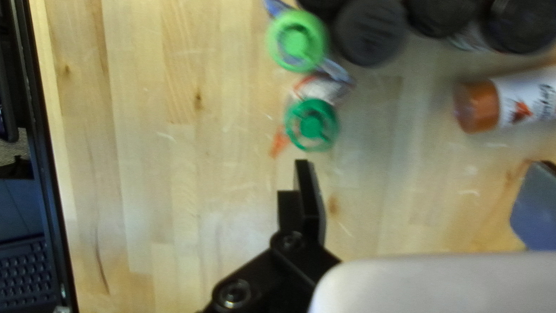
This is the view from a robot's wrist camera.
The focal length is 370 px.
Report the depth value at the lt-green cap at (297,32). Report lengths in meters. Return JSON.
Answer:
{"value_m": 0.196}
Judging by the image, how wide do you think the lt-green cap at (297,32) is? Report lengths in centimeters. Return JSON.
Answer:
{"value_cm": 3.4}
